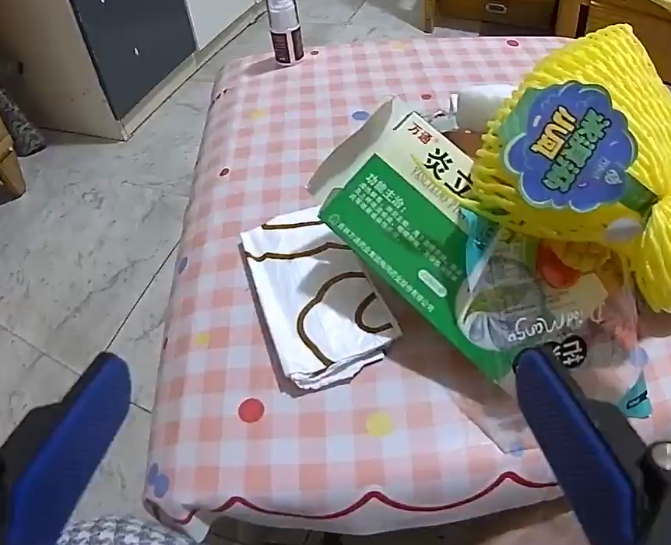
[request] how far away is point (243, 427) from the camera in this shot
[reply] Roughly 25.9 centimetres.
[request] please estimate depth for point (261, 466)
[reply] Roughly 24.4 centimetres.
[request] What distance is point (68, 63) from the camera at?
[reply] Roughly 97.7 centimetres.
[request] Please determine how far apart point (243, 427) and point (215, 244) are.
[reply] Roughly 14.5 centimetres.
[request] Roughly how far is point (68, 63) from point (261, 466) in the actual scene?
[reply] Roughly 114.6 centimetres.
